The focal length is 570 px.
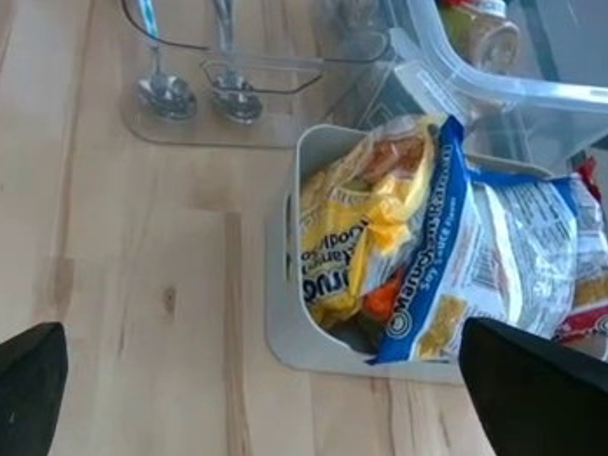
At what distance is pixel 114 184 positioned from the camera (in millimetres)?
375

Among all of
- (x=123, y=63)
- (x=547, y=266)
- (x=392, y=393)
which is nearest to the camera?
(x=547, y=266)

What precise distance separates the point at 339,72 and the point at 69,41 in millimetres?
215

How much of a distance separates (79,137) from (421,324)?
0.839 feet

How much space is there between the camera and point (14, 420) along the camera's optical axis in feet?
0.254

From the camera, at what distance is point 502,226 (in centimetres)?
32.5

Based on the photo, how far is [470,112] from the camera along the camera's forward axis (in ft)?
1.150

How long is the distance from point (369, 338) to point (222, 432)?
10.2 cm

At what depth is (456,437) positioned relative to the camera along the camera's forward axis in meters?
0.384

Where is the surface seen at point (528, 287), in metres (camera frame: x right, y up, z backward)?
(0.117, -0.032, -0.318)

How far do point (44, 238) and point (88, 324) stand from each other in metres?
0.063

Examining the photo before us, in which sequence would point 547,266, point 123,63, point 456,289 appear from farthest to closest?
point 123,63, point 547,266, point 456,289

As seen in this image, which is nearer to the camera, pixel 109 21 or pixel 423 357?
pixel 423 357

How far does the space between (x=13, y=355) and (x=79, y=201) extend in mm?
299

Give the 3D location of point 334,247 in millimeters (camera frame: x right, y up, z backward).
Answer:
(15, -11, -317)

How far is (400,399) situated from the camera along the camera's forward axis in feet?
1.254

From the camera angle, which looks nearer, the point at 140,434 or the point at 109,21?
the point at 140,434

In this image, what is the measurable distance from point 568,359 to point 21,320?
0.303m

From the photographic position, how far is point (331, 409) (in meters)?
0.360

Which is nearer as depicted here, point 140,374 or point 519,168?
point 140,374

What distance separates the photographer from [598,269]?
348 mm

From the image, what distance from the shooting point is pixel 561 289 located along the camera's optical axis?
331mm

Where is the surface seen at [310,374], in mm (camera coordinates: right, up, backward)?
(3, -94, -366)
